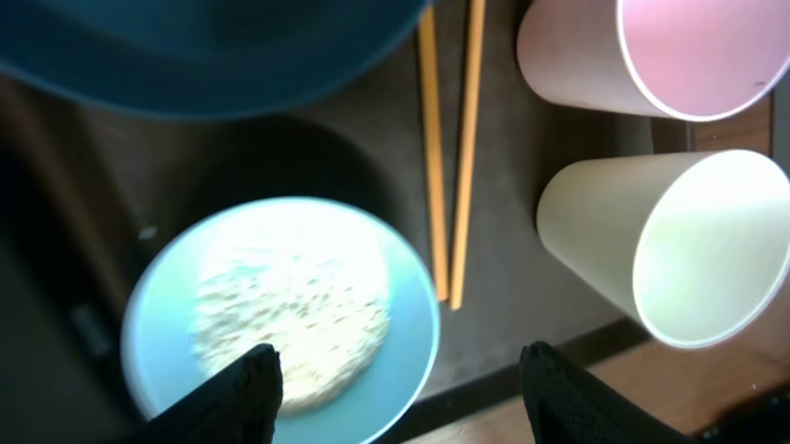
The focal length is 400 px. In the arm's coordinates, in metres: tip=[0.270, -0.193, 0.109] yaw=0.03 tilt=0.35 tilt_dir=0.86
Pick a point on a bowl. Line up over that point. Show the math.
Bowl: at (322, 223)
Where the gripper would land: (346, 253)
Offset right in the picture ≈ -0.011 m
Offset up in the picture ≈ 0.015 m
Picture right, in the arm's axes = (cos(yaw), sin(yaw)) = (cos(0.03), sin(0.03)) = (1.000, 0.030)
Picture up, in the arm's axes = (-sin(yaw), cos(yaw)) = (-0.030, 1.000)
Move = offset right × picture right + offset up × picture up = -0.011 × (1.000, 0.030) + 0.015 × (-0.030, 1.000) = (-0.011, 0.015) m
Target = tip + move = (0.270, -0.193) + (-0.011, 0.015) = (0.259, -0.178) m
Distance to move = √((-0.011)² + 0.015²) = 0.019 m
Lined up before moving (within 0.02 m)? 0.019 < 0.02, so yes
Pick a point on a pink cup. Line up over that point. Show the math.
Pink cup: at (681, 59)
Where the gripper would land: (346, 253)
Offset right in the picture ≈ 0.136 m
Offset up in the picture ≈ 0.087 m
Picture right, in the arm's axes = (cos(yaw), sin(yaw)) = (cos(0.03), sin(0.03)) = (1.000, 0.030)
Picture up, in the arm's axes = (-sin(yaw), cos(yaw)) = (-0.030, 1.000)
Move = offset right × picture right + offset up × picture up = 0.136 × (1.000, 0.030) + 0.087 × (-0.030, 1.000) = (0.133, 0.091) m
Target = tip + move = (0.270, -0.193) + (0.133, 0.091) = (0.403, -0.102) m
Distance to move = √(0.133² + 0.091²) = 0.161 m
Lined up before moving (within 0.02 m)? 0.161 ≥ 0.02, so no
